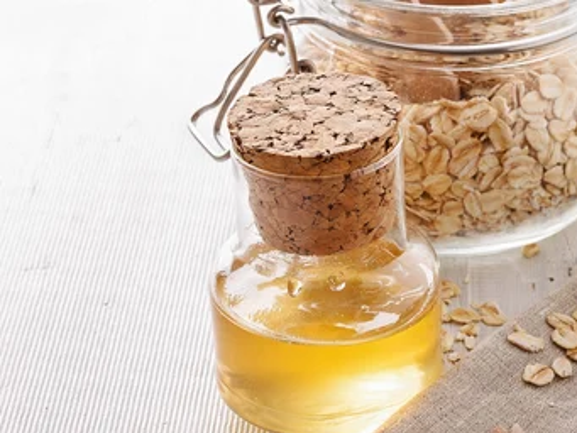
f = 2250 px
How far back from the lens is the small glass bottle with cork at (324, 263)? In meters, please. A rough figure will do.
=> 0.74
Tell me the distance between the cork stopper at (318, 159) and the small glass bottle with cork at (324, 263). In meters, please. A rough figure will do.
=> 0.06
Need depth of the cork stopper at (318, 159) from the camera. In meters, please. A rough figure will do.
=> 0.69
